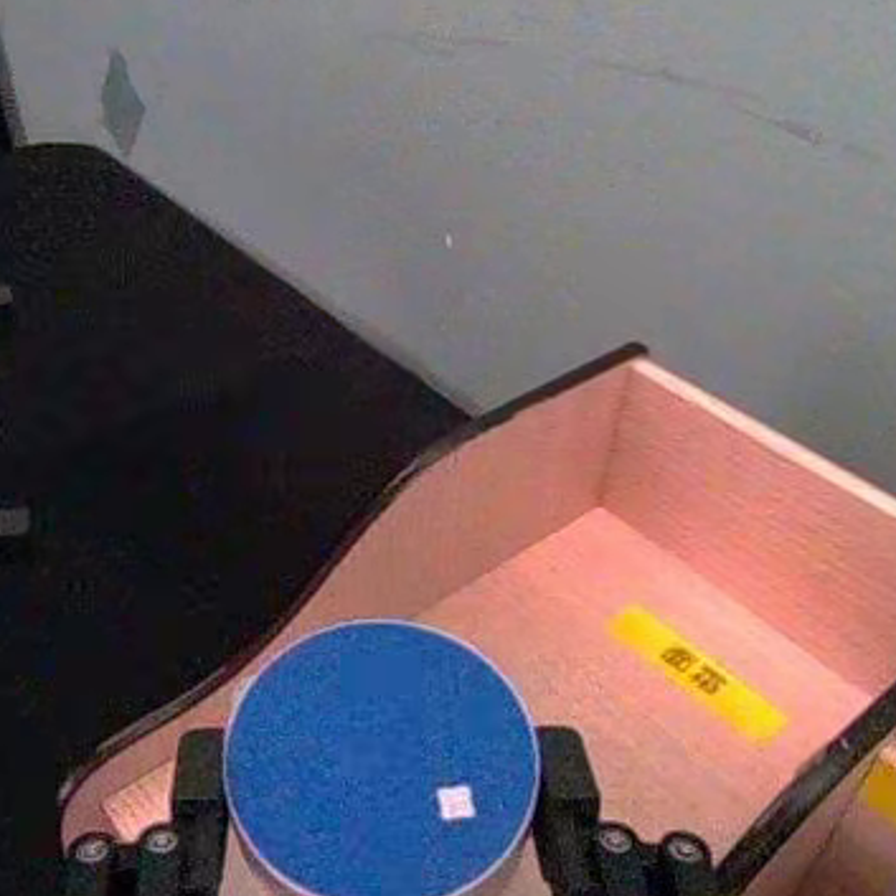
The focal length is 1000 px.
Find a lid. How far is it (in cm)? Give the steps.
Position in the image: (382, 765)
Edges: (224, 767), (539, 767)
Size in the image = 539 - 224 = 315 px
Real size ~ 4.5 cm
Depth = focal length * real size / size in the image = 1000 * 4.5 / 315 = 14.3 cm
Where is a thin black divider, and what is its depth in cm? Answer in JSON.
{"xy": [861, 732], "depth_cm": 18.8}
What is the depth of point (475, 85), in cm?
41.1
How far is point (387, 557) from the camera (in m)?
0.252
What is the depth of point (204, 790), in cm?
14.3
